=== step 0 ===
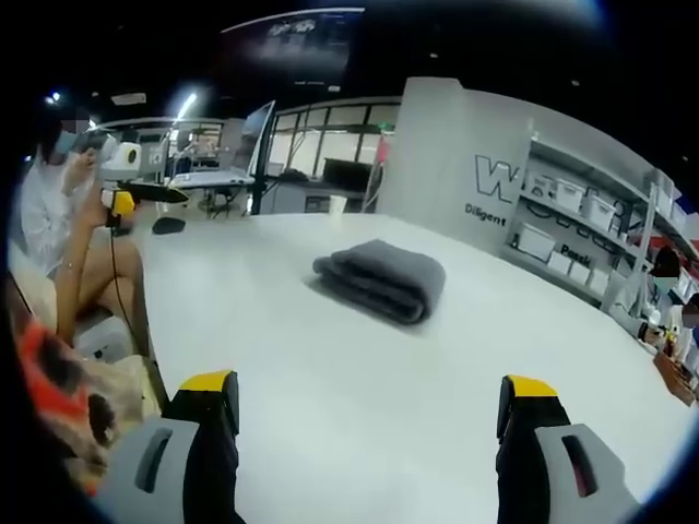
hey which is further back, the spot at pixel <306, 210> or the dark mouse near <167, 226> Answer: spot at pixel <306, 210>
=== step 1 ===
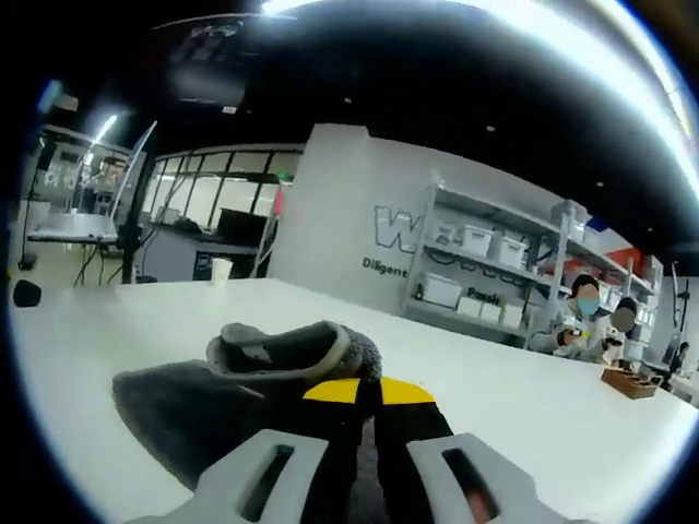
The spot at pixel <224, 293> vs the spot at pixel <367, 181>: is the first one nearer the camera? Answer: yes
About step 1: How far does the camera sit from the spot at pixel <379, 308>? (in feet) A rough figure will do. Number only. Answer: 9
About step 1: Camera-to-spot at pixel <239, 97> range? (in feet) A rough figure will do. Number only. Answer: 1
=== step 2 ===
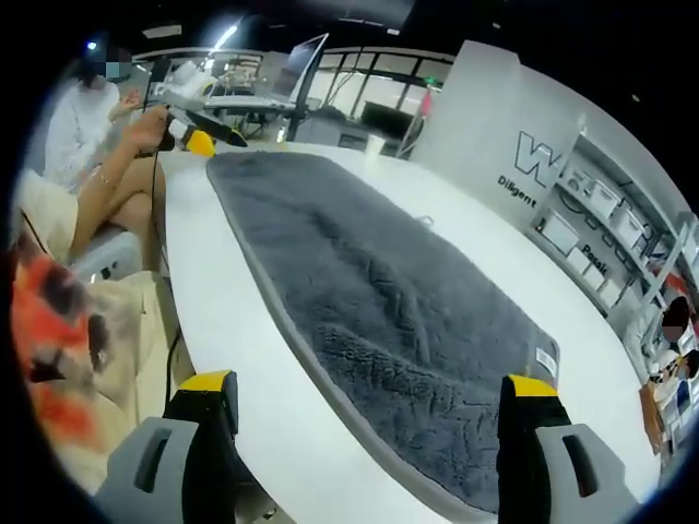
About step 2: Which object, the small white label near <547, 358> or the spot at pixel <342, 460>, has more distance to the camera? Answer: small white label near <547, 358>
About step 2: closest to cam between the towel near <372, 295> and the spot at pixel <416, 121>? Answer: towel near <372, 295>
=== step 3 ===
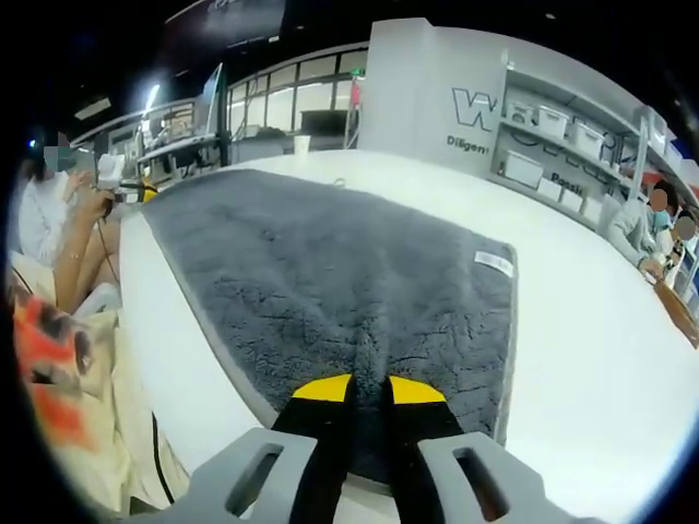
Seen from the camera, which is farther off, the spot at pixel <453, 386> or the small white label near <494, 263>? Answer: small white label near <494, 263>
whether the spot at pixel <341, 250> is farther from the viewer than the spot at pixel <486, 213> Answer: no
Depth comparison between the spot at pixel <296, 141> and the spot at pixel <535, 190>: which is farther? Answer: spot at pixel <535, 190>
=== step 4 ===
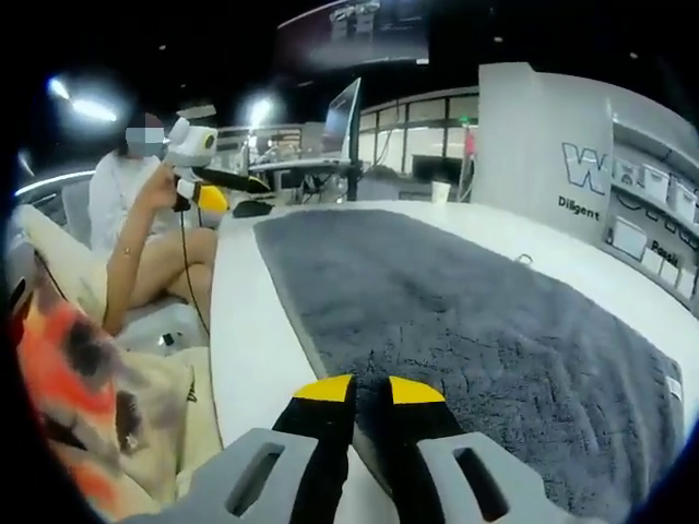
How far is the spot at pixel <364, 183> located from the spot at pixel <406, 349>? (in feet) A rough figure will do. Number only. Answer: 8
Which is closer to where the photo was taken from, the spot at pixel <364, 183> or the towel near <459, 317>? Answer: towel near <459, 317>
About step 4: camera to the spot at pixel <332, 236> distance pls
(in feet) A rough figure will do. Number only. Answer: 1
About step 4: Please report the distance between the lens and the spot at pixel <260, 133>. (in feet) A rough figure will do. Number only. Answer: 14
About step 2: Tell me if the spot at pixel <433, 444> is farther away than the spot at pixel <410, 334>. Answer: no
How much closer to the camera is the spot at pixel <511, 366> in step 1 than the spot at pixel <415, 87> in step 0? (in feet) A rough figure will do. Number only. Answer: 5
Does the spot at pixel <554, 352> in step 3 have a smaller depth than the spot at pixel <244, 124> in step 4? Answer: yes
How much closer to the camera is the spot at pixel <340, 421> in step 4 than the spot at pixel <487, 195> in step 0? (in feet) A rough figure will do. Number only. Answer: 7
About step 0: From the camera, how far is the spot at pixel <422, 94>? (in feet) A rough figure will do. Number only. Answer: 7
